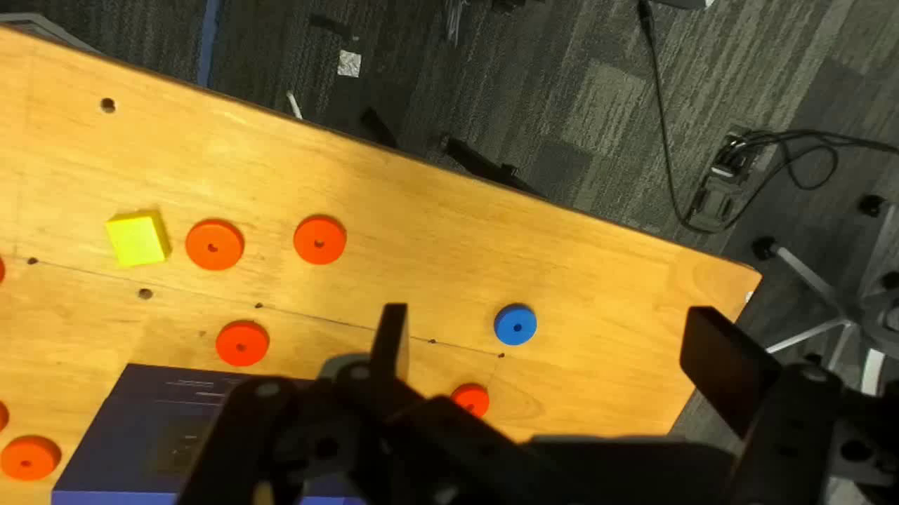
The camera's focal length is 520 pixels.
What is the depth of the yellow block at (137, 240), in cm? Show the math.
Physical size ≈ 3.5 cm
Opposite edges: (133, 213), (142, 264)
Size in pixels = √((142 − 133)² + (264 − 213)²) = 52 px
Depth = focal length × physical size ÷ size in pixels = 520 × 3.5 ÷ 52 = 35.0 cm
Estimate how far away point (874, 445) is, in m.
0.111
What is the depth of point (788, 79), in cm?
138.5
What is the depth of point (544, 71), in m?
1.233
